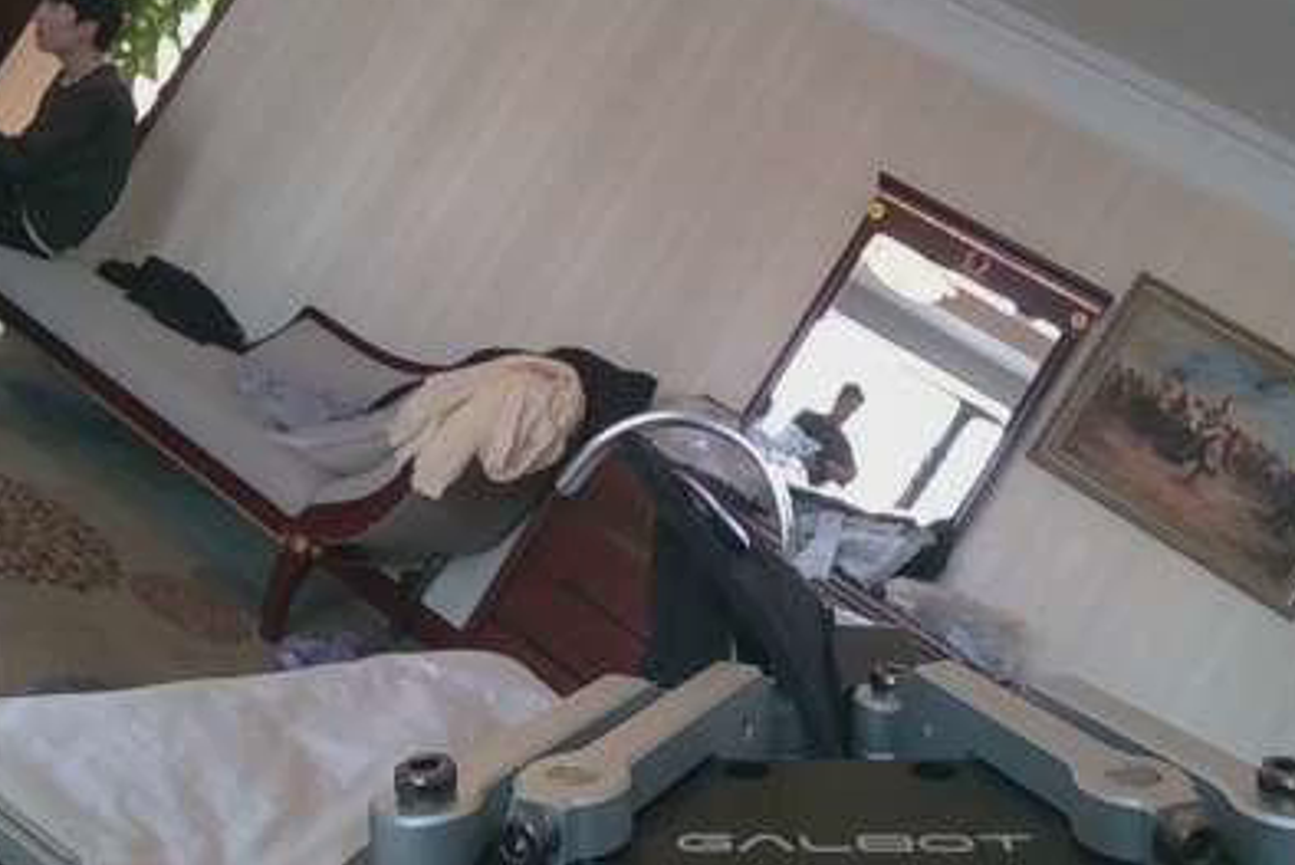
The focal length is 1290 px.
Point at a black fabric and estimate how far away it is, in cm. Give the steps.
Pixel: (165, 291)
Edge pixels: (124, 263), (245, 343)
Size in the image = √((245 − 124)² + (343 − 263)²) = 145 px
Actual size ≈ 45.6 cm
Depth = focal length × actual size / size in the image = 1290 × 45.6 / 145 = 405.7 cm
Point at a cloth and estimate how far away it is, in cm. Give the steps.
Pixel: (511, 409)
Edge pixels: (397, 446), (582, 400)
Size in the image = √((582 − 397)² + (446 − 400)²) = 191 px
Actual size ≈ 47.4 cm
Depth = focal length × actual size / size in the image = 1290 × 47.4 / 191 = 320.1 cm
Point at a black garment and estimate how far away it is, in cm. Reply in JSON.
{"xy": [57, 175], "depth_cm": 365.1}
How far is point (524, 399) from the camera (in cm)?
316.5
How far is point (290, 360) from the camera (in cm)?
401.6
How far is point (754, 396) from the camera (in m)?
3.78
